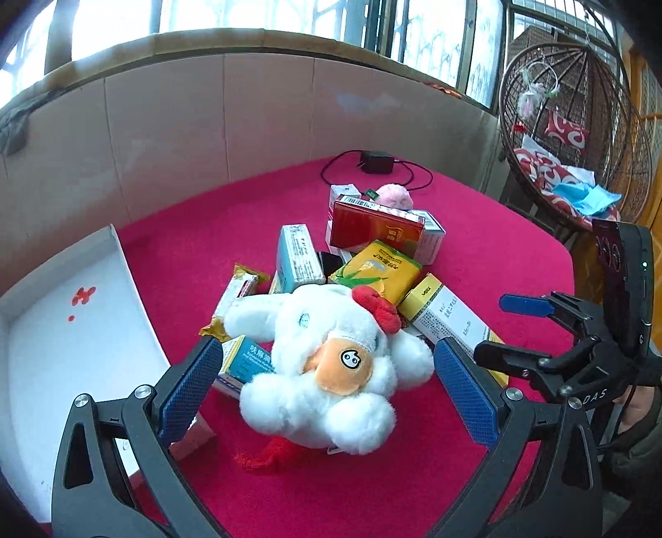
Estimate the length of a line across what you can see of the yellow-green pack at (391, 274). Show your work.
Real span ≈ 5.7 cm
Opposite edges: (351, 258), (414, 284)
Span in pixels = √((414 - 351)² + (284 - 258)²) = 68 px
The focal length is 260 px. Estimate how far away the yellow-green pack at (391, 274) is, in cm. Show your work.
Depth = focal length · real span / span in pixels = 260 · 5.7 / 68 = 21.8 cm
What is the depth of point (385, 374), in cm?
10.4
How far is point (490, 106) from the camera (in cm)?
159.5
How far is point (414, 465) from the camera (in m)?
0.138
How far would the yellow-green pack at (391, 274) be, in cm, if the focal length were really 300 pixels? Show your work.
Depth = focal length · real span / span in pixels = 300 · 5.7 / 68 = 25.1 cm
